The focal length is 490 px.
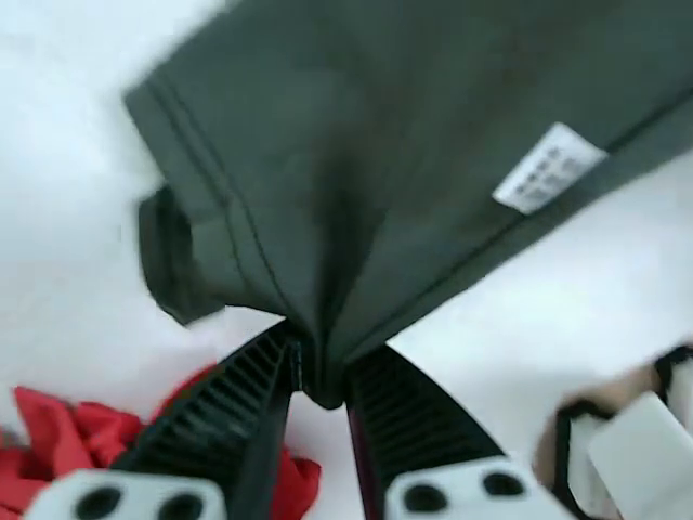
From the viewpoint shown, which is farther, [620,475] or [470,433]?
[620,475]

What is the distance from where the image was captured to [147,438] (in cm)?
8.6

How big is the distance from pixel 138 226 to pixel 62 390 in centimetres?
10.4

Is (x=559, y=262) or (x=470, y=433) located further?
(x=559, y=262)

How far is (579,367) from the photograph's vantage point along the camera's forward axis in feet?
0.81

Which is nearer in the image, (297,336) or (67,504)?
(67,504)

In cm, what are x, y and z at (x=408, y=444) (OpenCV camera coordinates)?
(1.1, 3.3, 8.8)

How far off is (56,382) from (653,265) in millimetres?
295

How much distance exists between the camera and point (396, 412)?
9.7 centimetres

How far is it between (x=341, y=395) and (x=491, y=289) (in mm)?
128

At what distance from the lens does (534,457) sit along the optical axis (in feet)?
0.89

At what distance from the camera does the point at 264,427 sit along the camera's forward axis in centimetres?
9.6

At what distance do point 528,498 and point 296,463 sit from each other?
218 millimetres

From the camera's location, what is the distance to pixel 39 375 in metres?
0.25

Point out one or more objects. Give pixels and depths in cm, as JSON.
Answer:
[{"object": "red shirt", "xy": [44, 455], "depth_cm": 24.3}]

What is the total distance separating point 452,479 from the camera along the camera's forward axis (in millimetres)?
75

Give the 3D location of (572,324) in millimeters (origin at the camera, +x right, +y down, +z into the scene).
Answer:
(108, 31, 236)

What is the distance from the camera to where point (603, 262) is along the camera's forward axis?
222 mm
